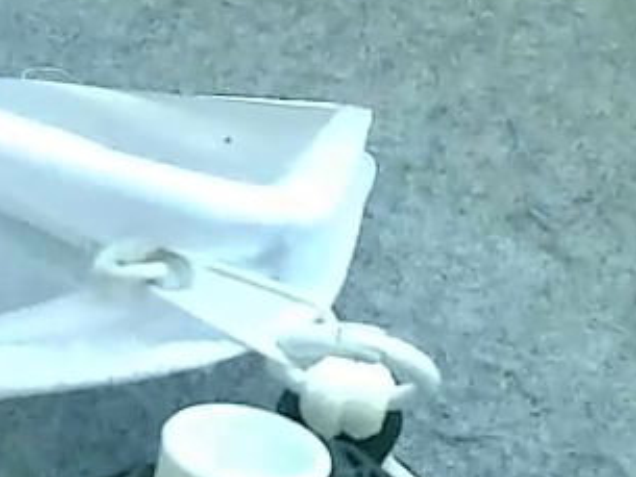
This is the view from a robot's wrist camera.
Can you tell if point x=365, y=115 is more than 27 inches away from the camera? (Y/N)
N
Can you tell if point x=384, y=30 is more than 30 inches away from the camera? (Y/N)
N
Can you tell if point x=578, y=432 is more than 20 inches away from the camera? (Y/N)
N
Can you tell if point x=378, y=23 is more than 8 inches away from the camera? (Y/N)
Y
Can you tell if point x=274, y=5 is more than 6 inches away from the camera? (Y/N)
Y
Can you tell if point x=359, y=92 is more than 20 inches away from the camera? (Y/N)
N
